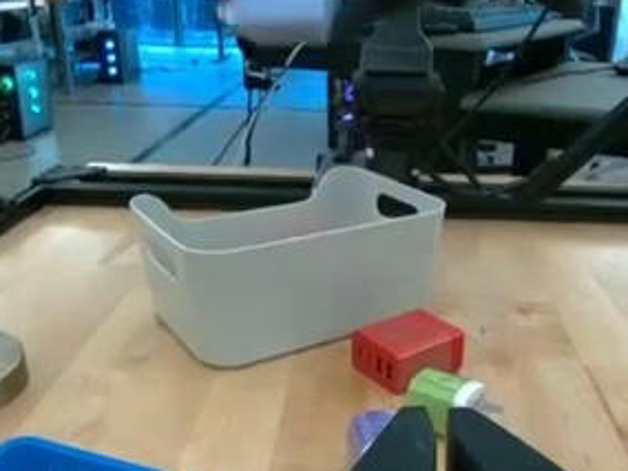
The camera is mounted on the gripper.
<question>Measured from the camera, is point (18, 215) farther than point (538, 142)?</question>
<answer>no</answer>
<question>Need the farther of point (109, 370) and point (142, 173) from the camera.</question>
<answer>Point (142, 173) is deeper.</answer>
<question>What distance separates point (23, 430) from the camera? No need to be exact.</question>
<answer>Estimated at 17 inches.</answer>
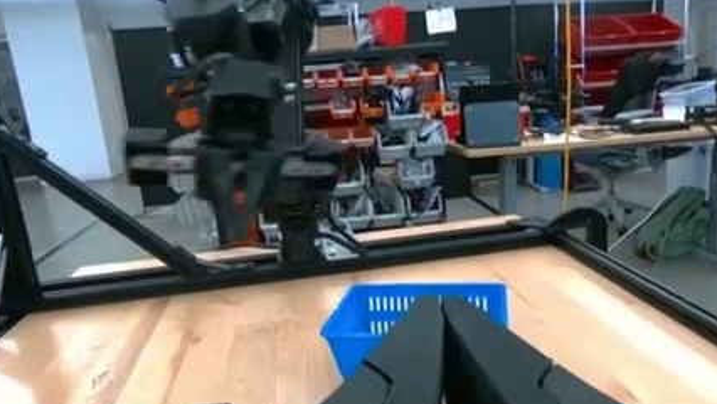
<question>Measured from the camera, is point (105, 332) farther than point (347, 128)?</question>
<answer>no</answer>
<question>Need the farther of point (426, 186) and point (670, 401) from the camera.</question>
<answer>Point (426, 186) is deeper.</answer>
<question>What distance separates point (716, 275) from the camera? No need to be exact.</question>
<answer>Estimated at 95 inches.</answer>
